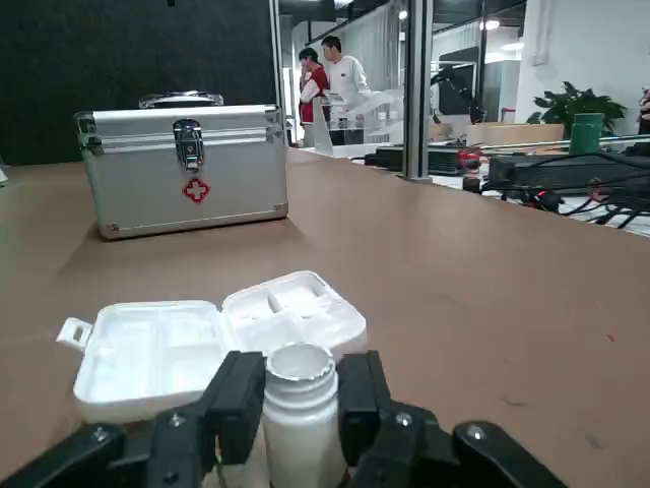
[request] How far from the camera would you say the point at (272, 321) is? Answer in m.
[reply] 0.25 m
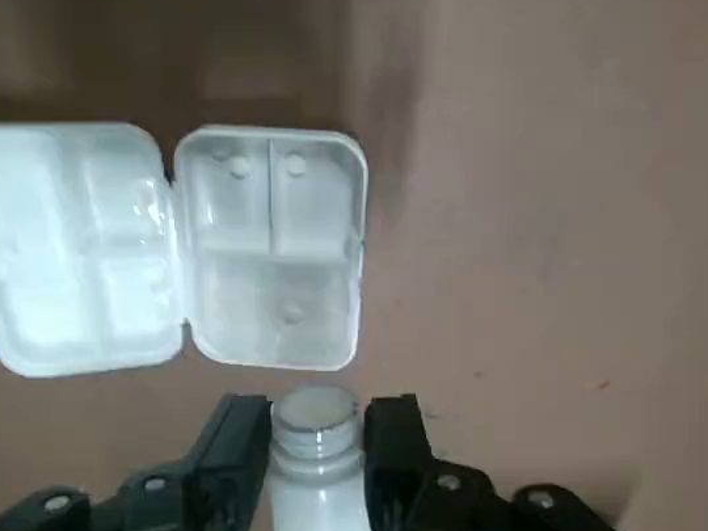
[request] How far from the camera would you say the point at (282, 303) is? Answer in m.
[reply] 0.22 m
